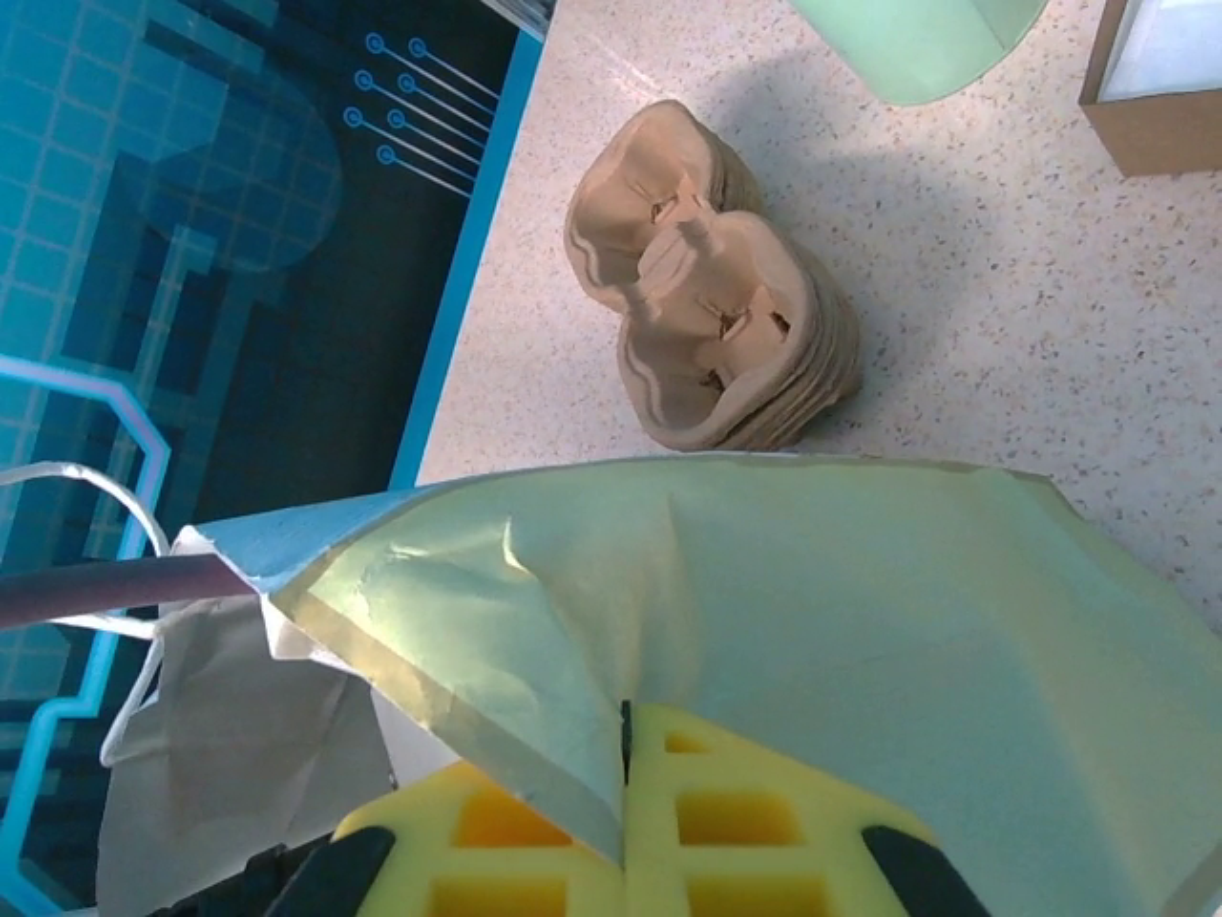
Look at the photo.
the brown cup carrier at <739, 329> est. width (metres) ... 0.102
